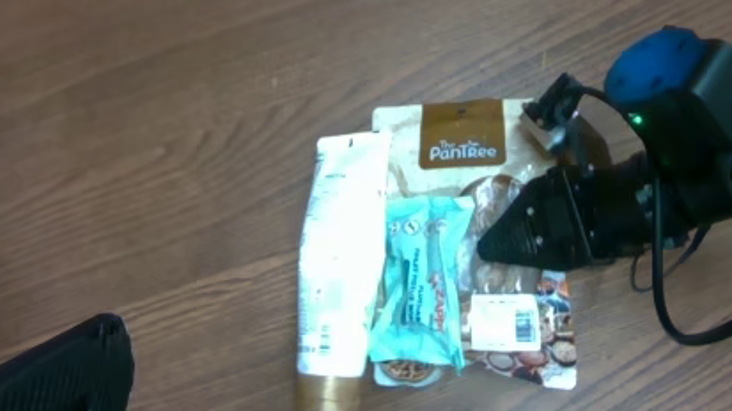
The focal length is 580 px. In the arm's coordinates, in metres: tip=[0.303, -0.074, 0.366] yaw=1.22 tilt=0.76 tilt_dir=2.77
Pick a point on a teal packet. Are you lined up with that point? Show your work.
Teal packet: pixel (417, 330)
Spot straight below the gripper: (416, 332)
Offset right in the image ~ 0.001 m
Offset up in the image ~ 0.001 m
Image right, in the arm's axes = (cos(yaw), sin(yaw)) = (cos(1.22), sin(1.22)) = (0.344, 0.939)
Image up, in the arm's axes = (-sin(yaw), cos(yaw)) = (-0.939, 0.344)
Move = offset right * image right + offset up * image up = 0.001 * (0.344, 0.939) + 0.001 * (-0.939, 0.344) = (-0.001, 0.001) m
Goal = tip + move = (0.303, -0.074) + (-0.001, 0.001) = (0.302, -0.073) m
Distance to move = sqrt((-0.001)**2 + 0.001**2) = 0.001 m
Lined up (within 0.02 m)? 0.001 < 0.02, so yes
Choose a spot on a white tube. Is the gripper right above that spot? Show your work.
White tube: pixel (342, 231)
Spot straight below the gripper: (416, 332)
Offset right in the image ~ -0.058 m
Offset up in the image ~ 0.075 m
Image right, in the arm's axes = (cos(yaw), sin(yaw)) = (cos(1.22), sin(1.22)) = (0.344, 0.939)
Image up, in the arm's axes = (-sin(yaw), cos(yaw)) = (-0.939, 0.344)
Move = offset right * image right + offset up * image up = -0.058 * (0.344, 0.939) + 0.075 * (-0.939, 0.344) = (-0.090, -0.029) m
Goal = tip + move = (0.303, -0.074) + (-0.090, -0.029) = (0.213, -0.103) m
Distance to move = sqrt((-0.090)**2 + (-0.029)**2) = 0.095 m
Lined up (within 0.02 m)? 0.095 >= 0.02, so no
